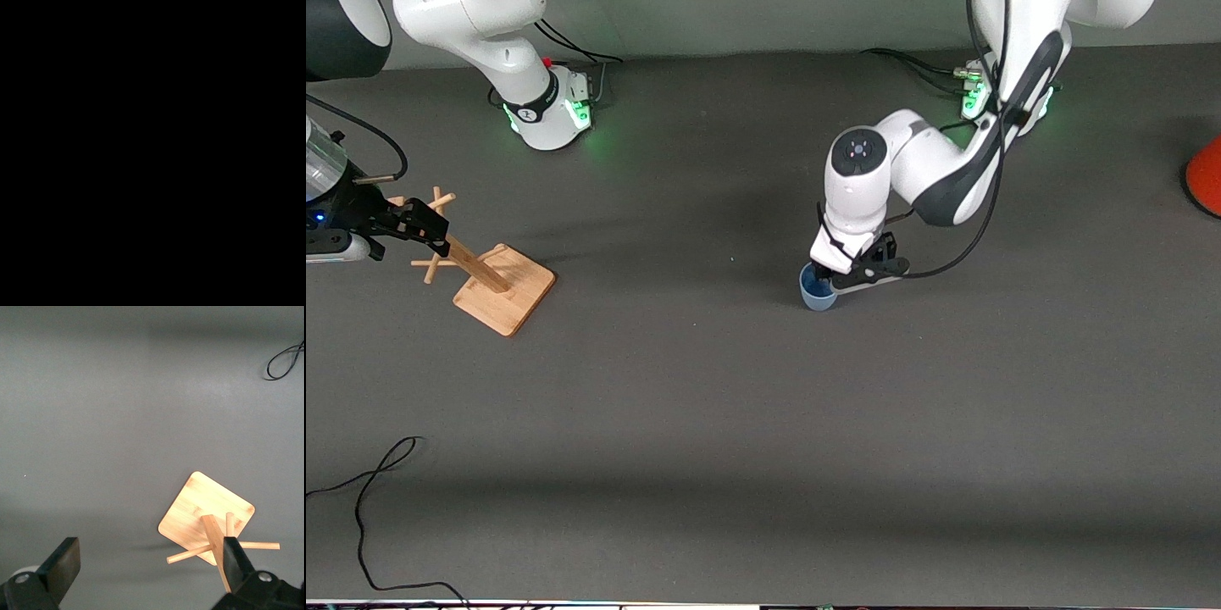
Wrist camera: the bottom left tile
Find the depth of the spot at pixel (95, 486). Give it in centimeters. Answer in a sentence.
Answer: The distance from the camera to the spot at pixel (95, 486) is 55.1 cm.
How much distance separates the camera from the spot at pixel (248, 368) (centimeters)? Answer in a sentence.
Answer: Along the camera's viewing axis, the spot at pixel (248, 368) is 51.2 cm out.
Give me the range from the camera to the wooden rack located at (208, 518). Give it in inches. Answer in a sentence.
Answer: The wooden rack located at (208, 518) lies at roughly 20.3 in from the camera.
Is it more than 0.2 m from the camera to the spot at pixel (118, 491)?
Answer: yes
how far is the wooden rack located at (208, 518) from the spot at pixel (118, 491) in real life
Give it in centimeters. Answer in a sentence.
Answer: The spot at pixel (118, 491) and the wooden rack located at (208, 518) sit about 20.4 cm from each other.
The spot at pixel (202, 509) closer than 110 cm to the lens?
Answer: yes
